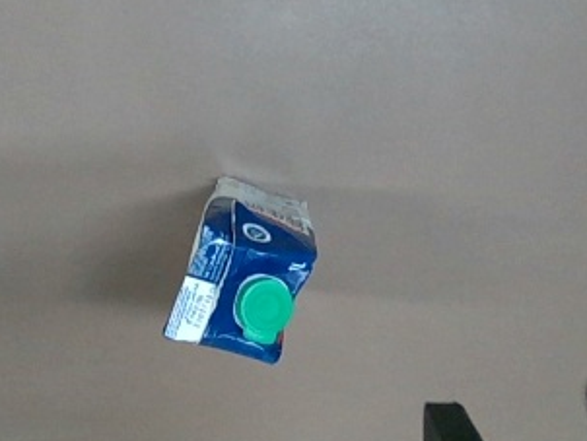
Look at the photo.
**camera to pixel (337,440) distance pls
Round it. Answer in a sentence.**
The z-distance from the camera to pixel (337,440) is 26in.

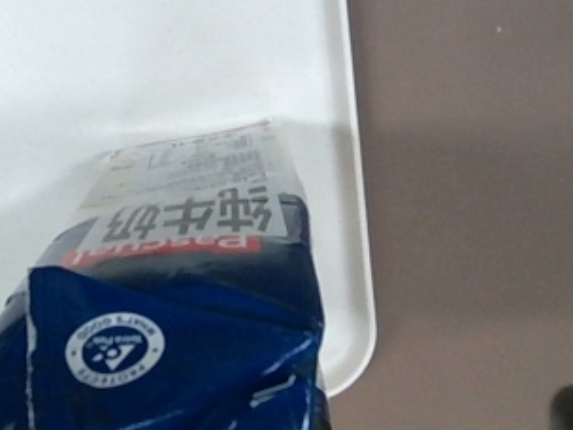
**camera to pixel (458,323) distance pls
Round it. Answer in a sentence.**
The z-distance from the camera to pixel (458,323) is 13in.

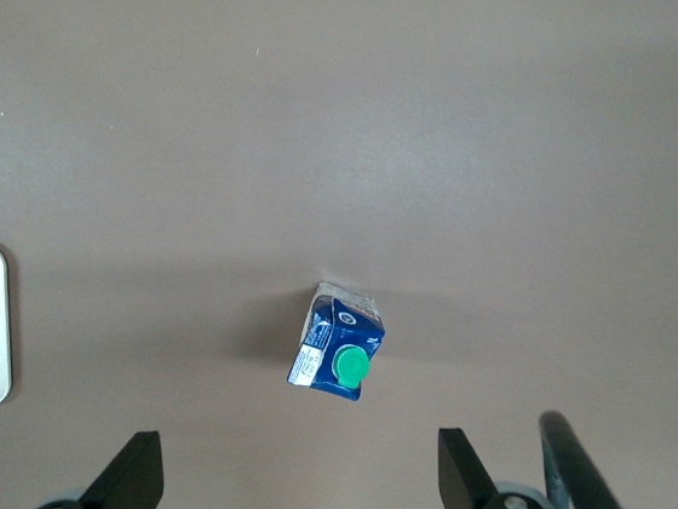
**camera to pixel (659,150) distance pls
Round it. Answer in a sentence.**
The z-distance from the camera to pixel (659,150) is 23in.

